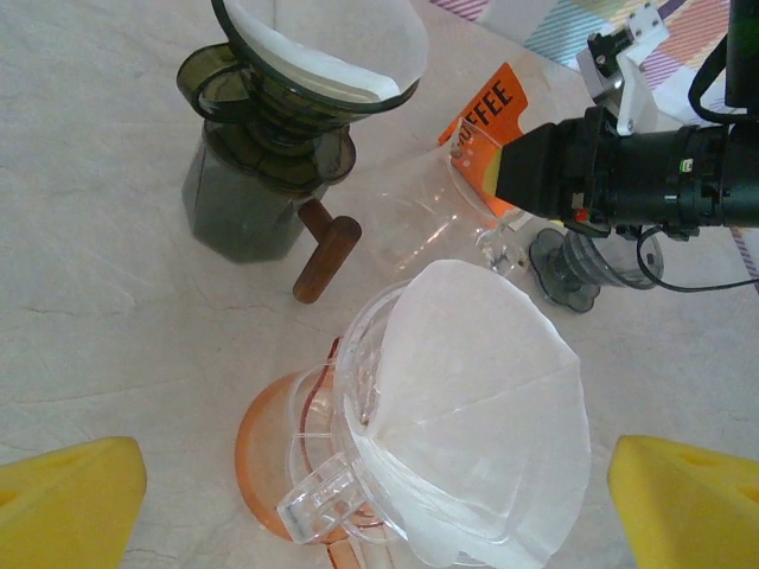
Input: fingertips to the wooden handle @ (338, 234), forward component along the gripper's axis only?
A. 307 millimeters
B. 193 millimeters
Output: B
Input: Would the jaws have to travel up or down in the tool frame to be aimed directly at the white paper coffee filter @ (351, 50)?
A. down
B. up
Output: B
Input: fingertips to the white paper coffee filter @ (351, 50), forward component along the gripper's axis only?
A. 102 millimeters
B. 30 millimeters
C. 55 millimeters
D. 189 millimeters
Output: D
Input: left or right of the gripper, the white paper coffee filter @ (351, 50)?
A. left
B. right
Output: A
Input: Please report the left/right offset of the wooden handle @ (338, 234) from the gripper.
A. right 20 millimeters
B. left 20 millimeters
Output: B
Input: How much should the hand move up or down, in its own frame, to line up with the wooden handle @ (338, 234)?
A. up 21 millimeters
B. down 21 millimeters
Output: B
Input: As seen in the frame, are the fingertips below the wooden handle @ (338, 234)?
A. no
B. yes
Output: B
